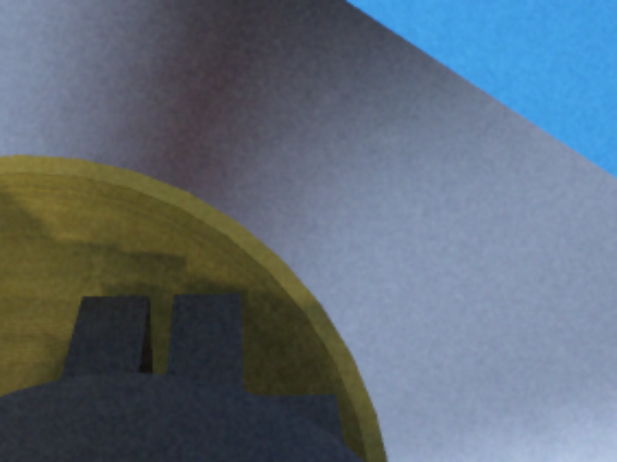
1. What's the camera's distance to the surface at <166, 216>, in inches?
Around 6.8 in
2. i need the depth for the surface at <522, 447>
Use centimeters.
Around 20.7 cm
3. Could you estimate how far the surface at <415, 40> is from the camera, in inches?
Around 9.3 in
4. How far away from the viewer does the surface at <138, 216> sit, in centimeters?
Around 17.5 cm
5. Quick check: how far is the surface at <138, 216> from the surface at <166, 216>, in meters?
Around 0.005 m
